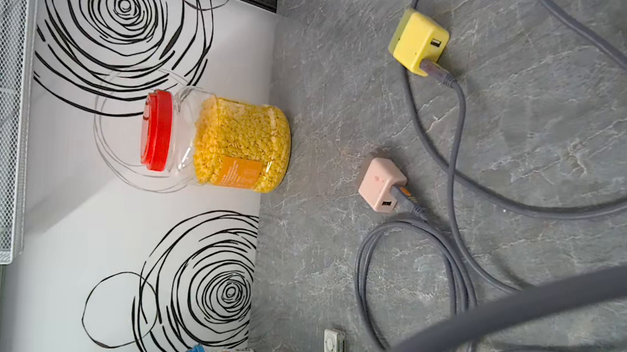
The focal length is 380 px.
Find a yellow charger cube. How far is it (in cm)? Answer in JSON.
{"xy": [418, 41], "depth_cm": 33.9}
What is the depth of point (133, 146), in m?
0.654
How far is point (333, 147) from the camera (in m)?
0.494
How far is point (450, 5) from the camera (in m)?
0.343
